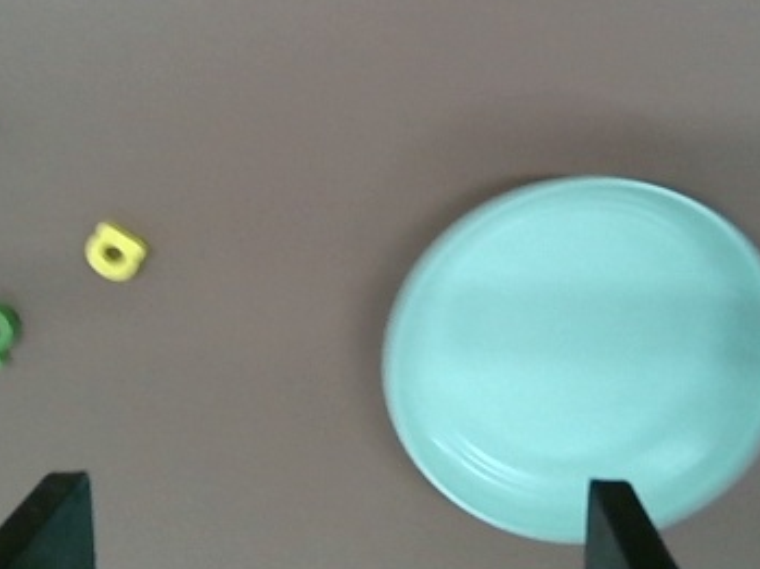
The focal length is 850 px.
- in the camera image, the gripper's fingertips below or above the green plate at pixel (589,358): below
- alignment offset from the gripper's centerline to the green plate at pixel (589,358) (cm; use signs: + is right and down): [11.1, 5.9]
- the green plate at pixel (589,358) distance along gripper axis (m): 0.268
